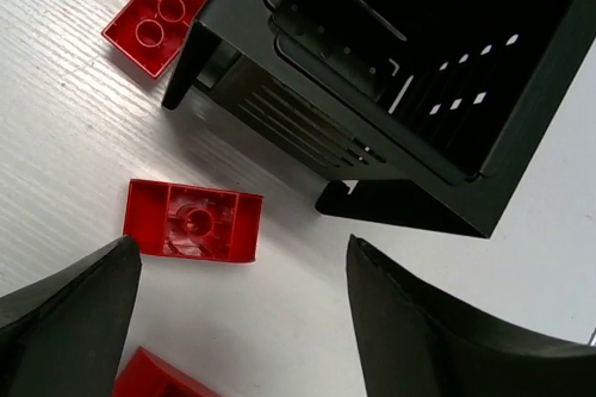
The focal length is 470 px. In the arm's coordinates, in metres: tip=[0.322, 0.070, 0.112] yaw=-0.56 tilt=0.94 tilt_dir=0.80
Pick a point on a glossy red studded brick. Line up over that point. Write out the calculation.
Glossy red studded brick: pixel (148, 30)
Where the gripper would land: (209, 235)
Gap right in the image ~ -0.028 m
Gap up in the image ~ 0.095 m
Image right, in the arm's axes = (cos(yaw), sin(yaw)) = (cos(-0.56), sin(-0.56)) = (0.847, -0.531)
Image up, in the arm's axes = (-sin(yaw), cos(yaw)) = (0.531, 0.847)
Move = gap right * image right + gap up * image up = -0.028 * (0.847, -0.531) + 0.095 * (0.531, 0.847) = (0.027, 0.095) m
Goal = tip + move = (0.322, 0.070) + (0.027, 0.095) = (0.349, 0.165) m
Length of the move = sqrt(0.027**2 + 0.095**2) = 0.099 m
Lined up already (within 0.02 m)? 0.099 >= 0.02, so no
